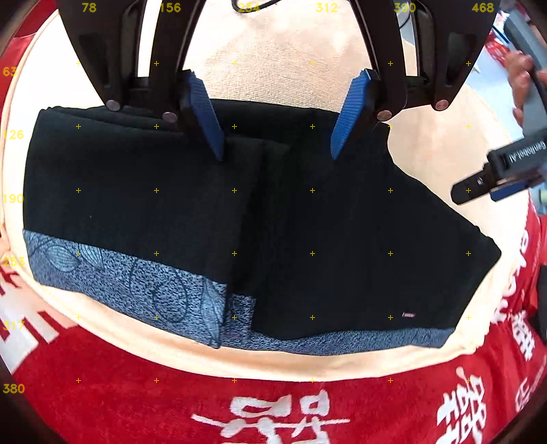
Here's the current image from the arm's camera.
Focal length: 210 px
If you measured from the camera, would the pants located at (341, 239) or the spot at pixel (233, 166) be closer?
the spot at pixel (233, 166)
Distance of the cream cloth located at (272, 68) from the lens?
4.9 inches
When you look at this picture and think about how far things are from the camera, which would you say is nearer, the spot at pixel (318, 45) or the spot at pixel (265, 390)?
the spot at pixel (318, 45)
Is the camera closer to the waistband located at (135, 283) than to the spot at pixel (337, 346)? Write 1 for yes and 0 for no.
1
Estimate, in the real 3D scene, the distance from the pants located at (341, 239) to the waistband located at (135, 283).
5.6 inches
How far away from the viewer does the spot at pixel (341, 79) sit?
5.4 inches
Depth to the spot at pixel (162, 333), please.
6.0 inches
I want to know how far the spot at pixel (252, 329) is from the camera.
5.5 inches
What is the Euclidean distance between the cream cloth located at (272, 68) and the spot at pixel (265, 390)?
10.8 inches
